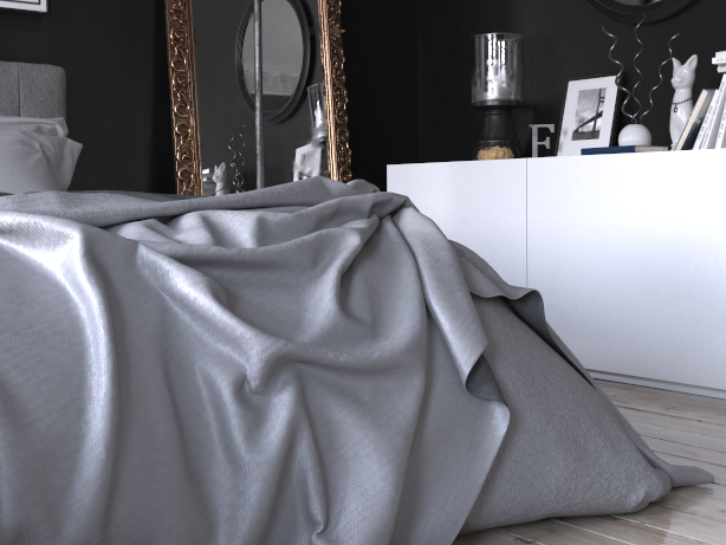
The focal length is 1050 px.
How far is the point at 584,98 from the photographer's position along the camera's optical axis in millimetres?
4817

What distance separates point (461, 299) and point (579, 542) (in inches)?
22.2

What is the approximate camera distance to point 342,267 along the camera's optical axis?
2.15m

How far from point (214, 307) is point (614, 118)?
316 centimetres

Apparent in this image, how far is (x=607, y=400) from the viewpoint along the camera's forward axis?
2589mm

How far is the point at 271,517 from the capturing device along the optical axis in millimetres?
1898

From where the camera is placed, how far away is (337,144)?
17.5ft

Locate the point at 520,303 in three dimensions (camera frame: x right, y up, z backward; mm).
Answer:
(380, -74, -2511)

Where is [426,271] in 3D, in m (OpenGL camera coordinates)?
(0.14, 0.00, -2.28)

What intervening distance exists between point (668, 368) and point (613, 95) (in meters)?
1.46

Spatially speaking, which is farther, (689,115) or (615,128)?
(615,128)

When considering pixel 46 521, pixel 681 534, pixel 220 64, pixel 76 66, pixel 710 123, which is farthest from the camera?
pixel 220 64

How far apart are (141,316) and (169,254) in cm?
14

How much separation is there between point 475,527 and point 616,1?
10.3 ft

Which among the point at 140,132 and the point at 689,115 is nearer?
the point at 689,115

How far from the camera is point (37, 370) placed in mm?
1733

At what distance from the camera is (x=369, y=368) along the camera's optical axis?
2025 millimetres

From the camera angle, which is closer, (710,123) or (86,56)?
(710,123)

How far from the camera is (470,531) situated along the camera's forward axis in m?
2.26

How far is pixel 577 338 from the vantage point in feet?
13.6

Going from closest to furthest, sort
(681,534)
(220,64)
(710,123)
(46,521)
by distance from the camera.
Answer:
(46,521), (681,534), (710,123), (220,64)

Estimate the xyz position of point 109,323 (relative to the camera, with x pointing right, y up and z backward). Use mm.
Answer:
(-434, -87, -1820)

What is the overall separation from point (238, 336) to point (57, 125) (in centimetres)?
277
